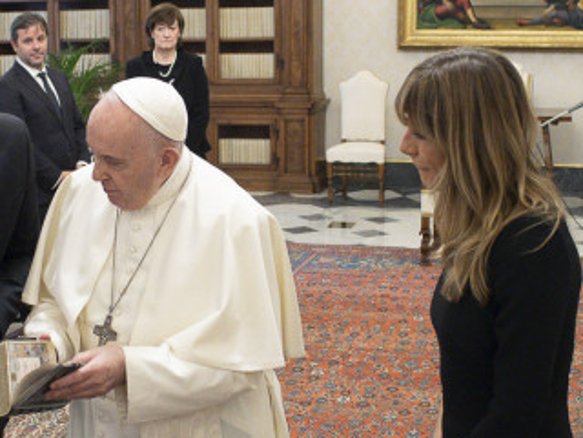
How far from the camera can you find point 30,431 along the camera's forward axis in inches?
209

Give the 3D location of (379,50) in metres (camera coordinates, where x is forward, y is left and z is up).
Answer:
(12.13, -0.95, 1.83)

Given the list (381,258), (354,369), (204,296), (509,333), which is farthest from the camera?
(381,258)

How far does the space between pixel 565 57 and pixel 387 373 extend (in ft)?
21.6

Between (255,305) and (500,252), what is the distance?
59cm

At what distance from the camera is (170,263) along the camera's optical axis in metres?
2.39

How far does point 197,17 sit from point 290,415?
7.34m

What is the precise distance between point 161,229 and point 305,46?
30.9ft

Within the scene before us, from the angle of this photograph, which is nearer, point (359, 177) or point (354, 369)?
point (354, 369)

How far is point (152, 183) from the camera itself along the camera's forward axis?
232 centimetres

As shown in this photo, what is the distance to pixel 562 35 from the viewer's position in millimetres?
11581

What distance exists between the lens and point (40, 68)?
22.1 ft

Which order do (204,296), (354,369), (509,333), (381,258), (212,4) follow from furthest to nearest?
1. (212,4)
2. (381,258)
3. (354,369)
4. (204,296)
5. (509,333)

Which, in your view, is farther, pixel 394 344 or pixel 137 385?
pixel 394 344

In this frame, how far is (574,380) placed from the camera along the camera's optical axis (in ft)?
19.6

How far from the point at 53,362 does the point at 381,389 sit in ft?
12.5

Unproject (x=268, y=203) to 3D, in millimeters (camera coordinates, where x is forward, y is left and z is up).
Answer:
(11460, 237, 160)

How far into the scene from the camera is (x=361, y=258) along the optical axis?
882cm

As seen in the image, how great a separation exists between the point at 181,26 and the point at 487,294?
6568mm

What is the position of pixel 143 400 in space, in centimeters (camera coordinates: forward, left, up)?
(225, 30, -37)

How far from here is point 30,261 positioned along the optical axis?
103 inches

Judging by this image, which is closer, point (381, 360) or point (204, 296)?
point (204, 296)

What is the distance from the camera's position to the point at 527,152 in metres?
2.05
